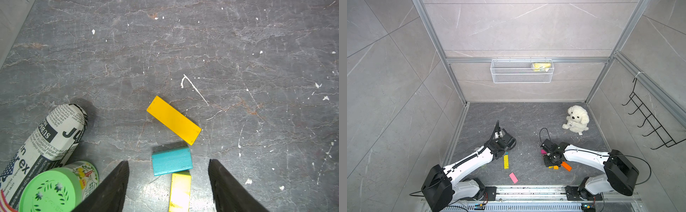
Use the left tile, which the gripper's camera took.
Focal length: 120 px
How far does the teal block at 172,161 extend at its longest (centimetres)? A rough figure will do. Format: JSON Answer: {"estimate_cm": 6}
